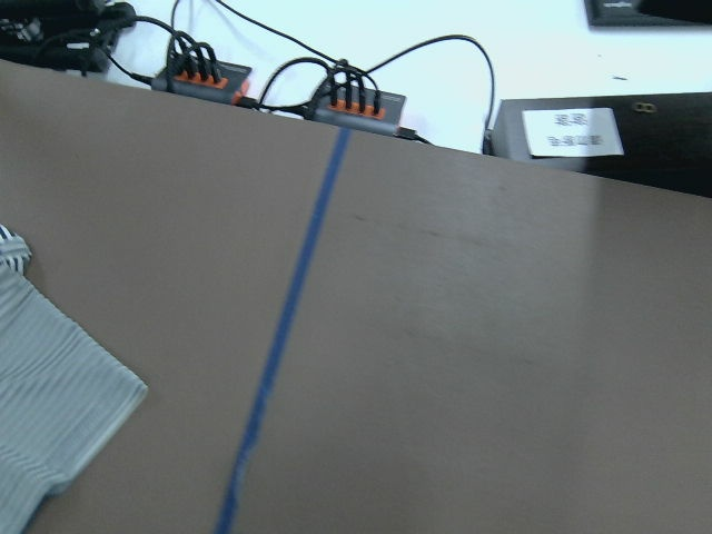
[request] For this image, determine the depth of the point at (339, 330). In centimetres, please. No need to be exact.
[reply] I'd say 37 cm.
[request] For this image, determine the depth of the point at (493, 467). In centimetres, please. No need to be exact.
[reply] I'd say 34 cm.
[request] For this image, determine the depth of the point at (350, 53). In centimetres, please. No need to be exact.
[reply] I'd say 59 cm.
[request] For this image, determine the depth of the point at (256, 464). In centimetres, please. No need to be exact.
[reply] I'd say 34 cm.
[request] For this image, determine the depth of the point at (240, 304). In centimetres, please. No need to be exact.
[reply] I'd say 38 cm.
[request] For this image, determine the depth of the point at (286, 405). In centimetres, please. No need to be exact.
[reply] I'd say 36 cm.
